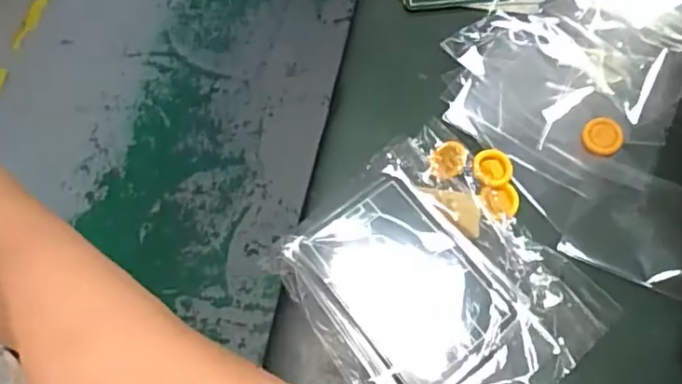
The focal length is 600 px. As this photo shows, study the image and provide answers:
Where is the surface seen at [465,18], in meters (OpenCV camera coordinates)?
(0.073, -0.101, 0.341)

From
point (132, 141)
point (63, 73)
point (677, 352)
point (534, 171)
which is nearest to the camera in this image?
point (677, 352)

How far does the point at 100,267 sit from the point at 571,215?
20.9 centimetres

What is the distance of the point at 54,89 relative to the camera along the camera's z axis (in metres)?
1.306

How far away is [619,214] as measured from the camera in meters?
0.283

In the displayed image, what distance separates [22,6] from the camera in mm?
1456

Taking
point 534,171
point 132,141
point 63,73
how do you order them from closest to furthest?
point 534,171
point 132,141
point 63,73

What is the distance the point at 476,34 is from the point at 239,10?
1125 mm

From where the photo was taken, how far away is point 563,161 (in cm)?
29.8

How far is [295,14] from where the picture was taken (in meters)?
1.329

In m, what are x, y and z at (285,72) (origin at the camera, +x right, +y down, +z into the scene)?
(-0.110, -0.248, 1.259)

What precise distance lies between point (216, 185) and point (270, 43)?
1.125 feet

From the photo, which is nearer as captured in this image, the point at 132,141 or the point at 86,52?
the point at 132,141

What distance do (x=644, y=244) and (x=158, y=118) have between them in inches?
44.08

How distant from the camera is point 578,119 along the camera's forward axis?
30.4 centimetres

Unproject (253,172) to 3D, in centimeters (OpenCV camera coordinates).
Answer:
(-16.2, -3.7, 117.4)

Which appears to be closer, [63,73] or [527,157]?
[527,157]

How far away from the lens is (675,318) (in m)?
0.254

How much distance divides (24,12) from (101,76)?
1.040 feet

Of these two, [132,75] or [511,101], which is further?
[132,75]

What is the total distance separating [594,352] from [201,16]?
4.168 ft

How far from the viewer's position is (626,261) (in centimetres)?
27.3

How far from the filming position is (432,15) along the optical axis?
347 mm
